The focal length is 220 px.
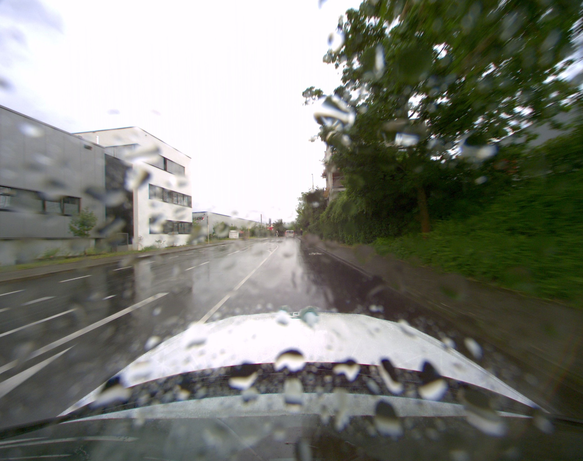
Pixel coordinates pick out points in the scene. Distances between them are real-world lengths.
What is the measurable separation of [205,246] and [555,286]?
2285 cm

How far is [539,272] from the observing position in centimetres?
417

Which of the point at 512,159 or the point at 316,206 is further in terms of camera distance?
the point at 316,206

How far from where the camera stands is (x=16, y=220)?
12651 mm

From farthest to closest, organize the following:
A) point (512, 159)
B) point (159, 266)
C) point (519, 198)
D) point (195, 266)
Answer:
point (159, 266), point (195, 266), point (512, 159), point (519, 198)

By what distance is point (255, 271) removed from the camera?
8.16m

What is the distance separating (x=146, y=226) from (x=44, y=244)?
8.96m

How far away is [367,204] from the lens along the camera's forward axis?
486 inches

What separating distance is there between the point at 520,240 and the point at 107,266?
1534 centimetres

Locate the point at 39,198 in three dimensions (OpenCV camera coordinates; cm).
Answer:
(-1883, -223, 1606)

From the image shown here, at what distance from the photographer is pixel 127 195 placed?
2163 cm

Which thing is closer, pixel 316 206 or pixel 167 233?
pixel 167 233

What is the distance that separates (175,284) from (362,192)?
2606 cm

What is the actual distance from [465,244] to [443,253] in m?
0.64

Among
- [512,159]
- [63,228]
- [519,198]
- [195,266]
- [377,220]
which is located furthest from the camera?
[63,228]

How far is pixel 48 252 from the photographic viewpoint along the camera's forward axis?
480 inches

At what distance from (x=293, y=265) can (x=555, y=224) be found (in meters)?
7.56

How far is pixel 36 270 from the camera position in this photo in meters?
9.00

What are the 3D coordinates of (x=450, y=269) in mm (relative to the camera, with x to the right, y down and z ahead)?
(4405, 1133, 6197)

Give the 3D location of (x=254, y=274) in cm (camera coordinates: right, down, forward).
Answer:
(-145, 158, 764)

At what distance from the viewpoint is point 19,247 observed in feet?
42.4

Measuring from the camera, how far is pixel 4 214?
12189 mm

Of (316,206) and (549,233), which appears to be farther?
(316,206)
